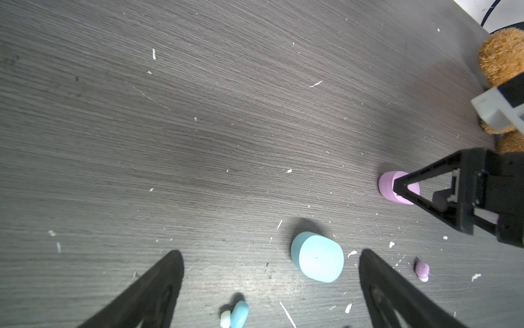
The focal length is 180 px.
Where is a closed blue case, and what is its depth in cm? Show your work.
Pixel: (317, 257)
Edge pixels: (290, 246), (343, 267)
Apparent size = √((343 - 290)² + (267 - 246)²) = 57 px
True size ≈ 6.1 cm
Distance = focal length × true size / apparent size = 180 × 6.1 / 57 = 19.3 cm
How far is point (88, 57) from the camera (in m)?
0.155
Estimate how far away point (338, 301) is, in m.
0.222
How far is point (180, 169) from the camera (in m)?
0.172
